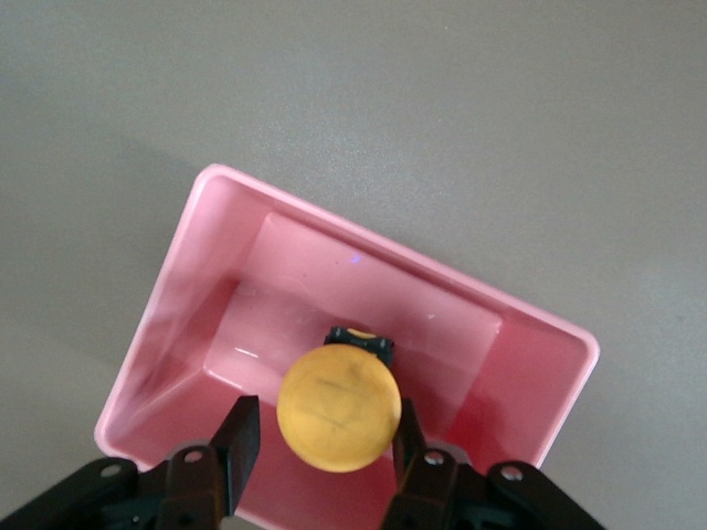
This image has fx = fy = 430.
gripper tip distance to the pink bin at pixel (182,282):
3.0 inches
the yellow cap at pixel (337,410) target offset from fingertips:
0.2 inches to the right; 0.6 inches up; 0.8 inches back
